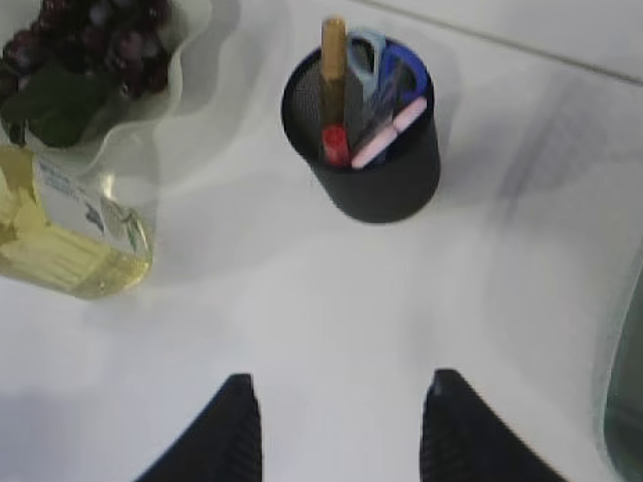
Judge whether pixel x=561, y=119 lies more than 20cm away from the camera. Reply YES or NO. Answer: YES
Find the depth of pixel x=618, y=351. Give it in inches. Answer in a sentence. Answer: Pixel x=618, y=351 lies at roughly 12.5in from the camera.
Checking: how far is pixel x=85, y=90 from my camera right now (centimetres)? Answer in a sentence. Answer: Pixel x=85, y=90 appears at a camera distance of 47.8cm.
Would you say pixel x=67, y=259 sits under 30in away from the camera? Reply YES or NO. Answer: YES
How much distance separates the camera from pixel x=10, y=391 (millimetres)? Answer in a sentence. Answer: The camera sees pixel x=10, y=391 at a depth of 479mm.
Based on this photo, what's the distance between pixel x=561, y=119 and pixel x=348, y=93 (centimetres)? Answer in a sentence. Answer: The actual distance between pixel x=561, y=119 and pixel x=348, y=93 is close to 14.6cm.
